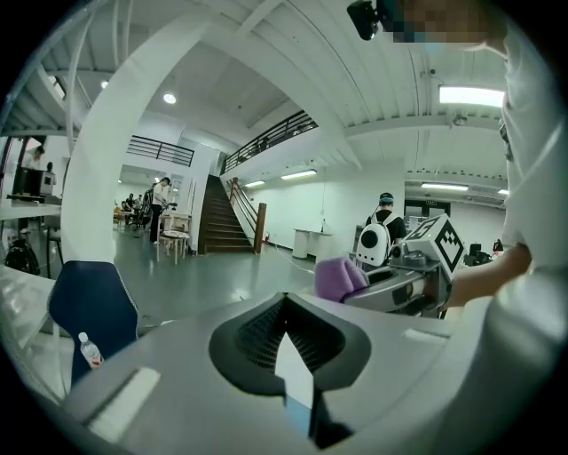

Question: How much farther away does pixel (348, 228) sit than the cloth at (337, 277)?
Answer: Pixel (348, 228) is farther by 2.75 meters.

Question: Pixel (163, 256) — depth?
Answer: The depth is 1.73 meters.

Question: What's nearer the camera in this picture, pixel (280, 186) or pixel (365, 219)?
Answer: Pixel (365, 219) is the nearer one.

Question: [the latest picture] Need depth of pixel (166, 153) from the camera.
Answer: Approximately 3.80 meters.

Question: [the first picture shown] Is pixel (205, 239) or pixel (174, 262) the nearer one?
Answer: It's pixel (174, 262).

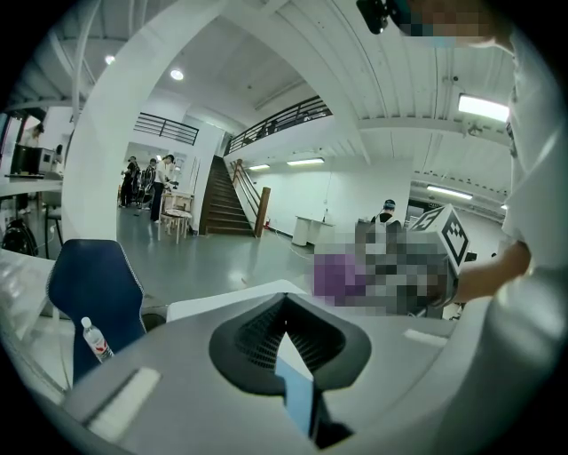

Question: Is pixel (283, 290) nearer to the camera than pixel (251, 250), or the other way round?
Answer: Closer: pixel (283, 290)

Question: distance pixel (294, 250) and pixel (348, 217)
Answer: approx 1.45 meters

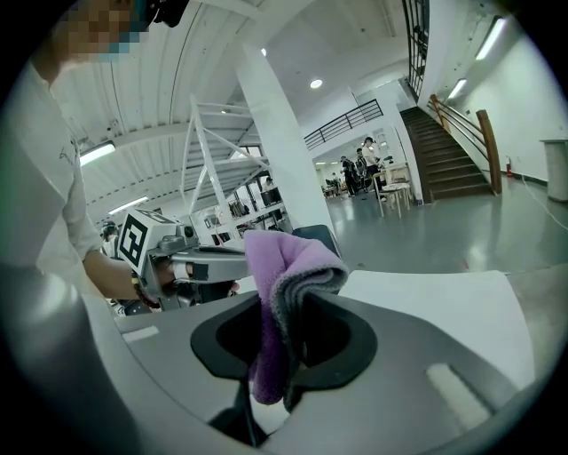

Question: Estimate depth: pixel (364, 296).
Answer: Pixel (364, 296) sits about 0.39 meters away.

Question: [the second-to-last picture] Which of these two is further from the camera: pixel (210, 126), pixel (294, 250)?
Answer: Pixel (210, 126) is more distant.

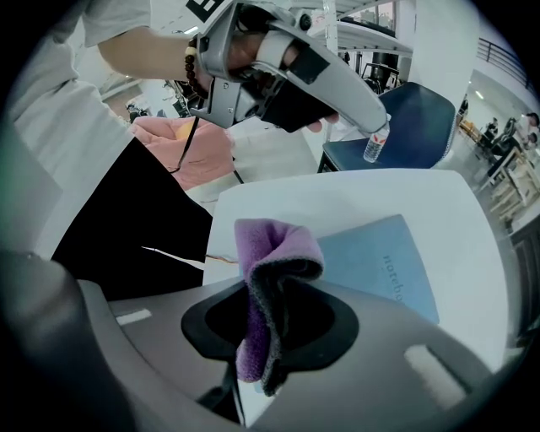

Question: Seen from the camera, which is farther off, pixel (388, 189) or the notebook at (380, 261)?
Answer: Pixel (388, 189) is deeper.

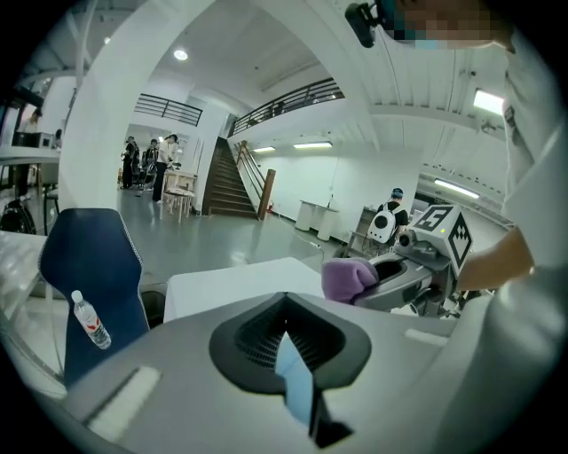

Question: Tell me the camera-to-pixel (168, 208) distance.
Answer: It's roughly 2.05 meters from the lens.

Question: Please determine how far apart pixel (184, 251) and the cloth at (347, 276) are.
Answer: Looks like 1.42 meters.

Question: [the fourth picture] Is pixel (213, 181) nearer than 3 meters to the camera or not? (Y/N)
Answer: Y

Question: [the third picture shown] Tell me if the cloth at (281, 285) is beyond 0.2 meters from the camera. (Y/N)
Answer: N

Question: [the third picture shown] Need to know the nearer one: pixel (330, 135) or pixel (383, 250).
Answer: That would be pixel (383, 250).

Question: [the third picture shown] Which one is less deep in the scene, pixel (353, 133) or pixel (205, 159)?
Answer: Pixel (205, 159) is the nearer one.

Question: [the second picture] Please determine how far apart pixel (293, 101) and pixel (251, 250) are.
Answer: Just about 4.37 meters.

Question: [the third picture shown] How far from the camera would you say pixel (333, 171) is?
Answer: Depth: 4.80 meters.

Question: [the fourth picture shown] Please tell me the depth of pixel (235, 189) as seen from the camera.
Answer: I'd say 0.21 meters.

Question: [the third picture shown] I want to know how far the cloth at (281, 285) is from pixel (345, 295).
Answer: I'd say 0.46 meters.

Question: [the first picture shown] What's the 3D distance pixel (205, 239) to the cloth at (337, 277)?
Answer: That's roughly 2.88 meters.

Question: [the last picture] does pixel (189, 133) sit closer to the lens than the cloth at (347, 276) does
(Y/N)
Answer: N

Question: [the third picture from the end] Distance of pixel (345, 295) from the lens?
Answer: About 0.44 meters.

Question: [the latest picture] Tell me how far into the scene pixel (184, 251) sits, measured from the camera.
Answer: About 1.10 meters.

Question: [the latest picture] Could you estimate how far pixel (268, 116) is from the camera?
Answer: Looks like 3.38 meters.

